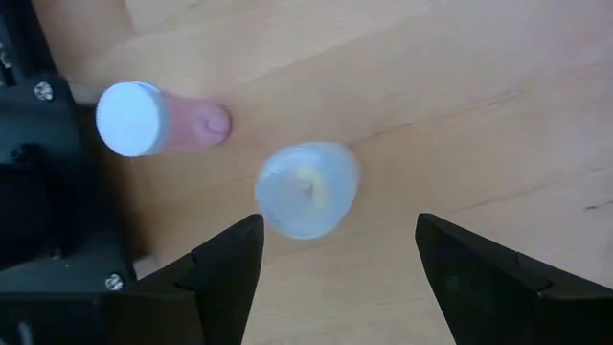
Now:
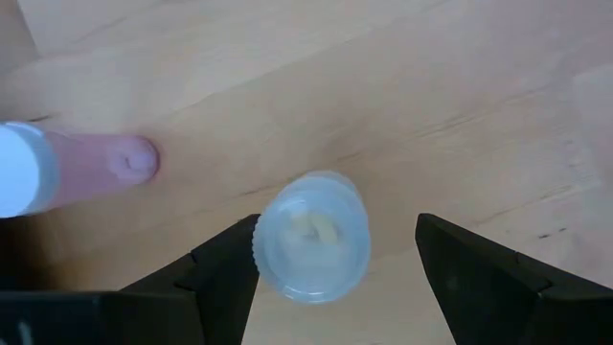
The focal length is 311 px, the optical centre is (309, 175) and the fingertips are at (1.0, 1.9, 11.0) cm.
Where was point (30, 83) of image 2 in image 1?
[127, 56]
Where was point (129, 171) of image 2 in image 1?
[208, 132]
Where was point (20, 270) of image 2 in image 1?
[112, 215]
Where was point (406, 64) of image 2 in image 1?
[463, 41]
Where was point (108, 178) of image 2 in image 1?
[191, 137]
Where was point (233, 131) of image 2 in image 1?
[296, 101]
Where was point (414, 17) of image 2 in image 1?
out of view
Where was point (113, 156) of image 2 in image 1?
[196, 118]
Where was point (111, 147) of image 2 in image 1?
[195, 110]
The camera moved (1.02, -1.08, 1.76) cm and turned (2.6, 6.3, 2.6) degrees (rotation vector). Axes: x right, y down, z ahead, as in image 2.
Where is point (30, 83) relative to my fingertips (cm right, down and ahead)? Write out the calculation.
Match in image 1: (127, 56)
Lens distortion: small
Corrected for the turn = (127, 56) rotated by (-2.6, -6.3, -2.6) degrees = (76, 73)
Shift in x = 76 - 30 = 46 px
Pixels from centre = 76 - 309 = -233 px
Depth = (focal length * move right - pixels from centre * move ahead) / shift = (311 * 1.02 - (-233) * 1.76) / 46 = (317.22 - (-410.08)) / 46 = 727.3 / 46 = 15.8 cm
Right of the camera ~ -14.4 cm
Down from the camera ~ -4.7 cm
Offset = (right, down, depth) - fingertips = (-14.4, -4.7, 15.8) - (1.0, 1.9, 11.0) = (-15.4, -6.6, 4.8) cm
Between the fingers? no
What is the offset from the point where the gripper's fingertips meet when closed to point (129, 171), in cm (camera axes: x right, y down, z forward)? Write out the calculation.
Match in image 1: (208, 132)
Lens distortion: small
Corrected for the turn = (208, 132) rotated by (-2.6, -6.3, -2.6) degrees = (168, 150)
Shift in x = 168 - 129 = 39 px
Pixels from centre = 168 - 309 = -141 px
Depth = (focal length * move right - pixels from centre * move ahead) / shift = (311 * 1.02 - (-141) * 1.76) / 39 = (317.22 - (-248.16)) / 39 = 565.38 / 39 = 14.5 cm
Right of the camera = (x - centre x) * depth / focal length = (129 - 309) * 14.5 / 311 = -8.4 cm
Down from the camera = (y - centre y) * depth / focal length = (171 - 175) * 14.5 / 311 = -0.2 cm
Offset = (right, down, depth) - fingertips = (-8.4, -0.2, 14.5) - (1.0, 1.9, 11.0) = (-9.4, -2.1, 3.5) cm
Between the fingers? no
